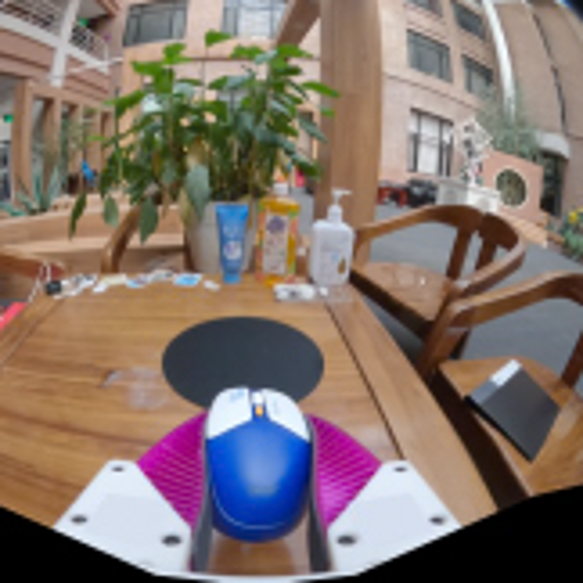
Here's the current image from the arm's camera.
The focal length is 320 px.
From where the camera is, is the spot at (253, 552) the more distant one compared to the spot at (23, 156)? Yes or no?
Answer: no
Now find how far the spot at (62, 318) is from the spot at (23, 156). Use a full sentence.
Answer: A string stretched from the spot at (23, 156) to the spot at (62, 318) would measure 5588 millimetres.
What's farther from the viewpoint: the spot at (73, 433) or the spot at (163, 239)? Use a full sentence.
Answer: Out of the spot at (73, 433) and the spot at (163, 239), the one further from the camera is the spot at (163, 239).
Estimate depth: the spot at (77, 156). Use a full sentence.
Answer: The camera sees the spot at (77, 156) at a depth of 4846 millimetres.
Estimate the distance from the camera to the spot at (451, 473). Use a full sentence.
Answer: The depth at the spot at (451, 473) is 246 millimetres.
